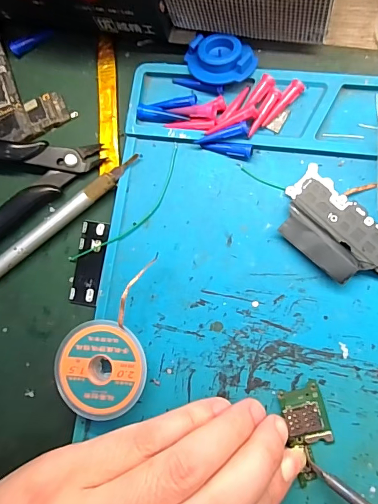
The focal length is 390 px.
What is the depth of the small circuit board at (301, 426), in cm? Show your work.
Edges: (278, 392), (305, 485)
Actual size ≈ 4.5 cm
Apparent size = sqrt((305 - 278)^2 + (485 - 392)^2) = 97 px
Depth = focal length * actual size / apparent size = 390 * 4.5 / 97 = 18.1 cm
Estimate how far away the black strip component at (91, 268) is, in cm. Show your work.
Edges: (97, 221), (81, 304)
Actual size ≈ 4.5 cm
Apparent size = sqrt((97 - 81)^2 + (304 - 221)^2) = 85 px
Depth = focal length * actual size / apparent size = 390 * 4.5 / 85 = 20.6 cm
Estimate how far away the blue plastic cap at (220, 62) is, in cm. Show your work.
Edges: (184, 59), (257, 59)
Actual size ≈ 3.7 cm
Apparent size = 257 - 184 = 73 px
Depth = focal length * actual size / apparent size = 390 * 3.7 / 73 = 19.8 cm
